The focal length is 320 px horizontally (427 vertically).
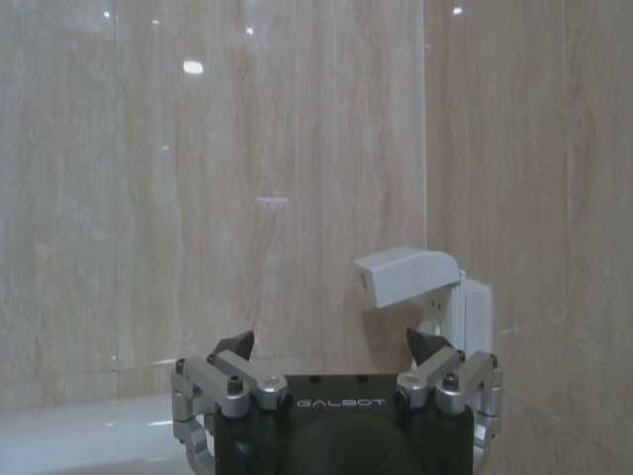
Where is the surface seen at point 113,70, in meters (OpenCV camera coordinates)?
(-0.273, -0.171, 0.417)

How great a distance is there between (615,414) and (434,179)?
0.28 metres

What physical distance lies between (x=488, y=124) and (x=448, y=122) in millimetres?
61

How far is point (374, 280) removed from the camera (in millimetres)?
369

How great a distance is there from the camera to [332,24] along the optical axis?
1.548 feet

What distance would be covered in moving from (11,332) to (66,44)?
0.28 meters

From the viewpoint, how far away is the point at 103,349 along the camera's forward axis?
386mm

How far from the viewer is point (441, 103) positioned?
0.49 meters

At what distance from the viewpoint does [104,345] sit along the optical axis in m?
0.39

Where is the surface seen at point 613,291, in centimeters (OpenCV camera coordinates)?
(26.8, 3.3, 28.6)

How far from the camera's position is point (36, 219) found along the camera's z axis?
38.8 centimetres

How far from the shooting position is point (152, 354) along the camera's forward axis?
0.39 meters

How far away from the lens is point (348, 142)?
45.8 cm

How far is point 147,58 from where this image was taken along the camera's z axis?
0.42 m

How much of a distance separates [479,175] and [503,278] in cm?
12.1

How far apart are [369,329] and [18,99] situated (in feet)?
1.65

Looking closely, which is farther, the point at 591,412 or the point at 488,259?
the point at 488,259

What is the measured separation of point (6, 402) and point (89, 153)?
0.24 meters

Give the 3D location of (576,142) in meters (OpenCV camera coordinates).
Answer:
(0.262, -0.077, 0.321)

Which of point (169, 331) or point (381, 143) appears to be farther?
point (381, 143)

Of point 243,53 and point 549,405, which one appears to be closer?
point 549,405
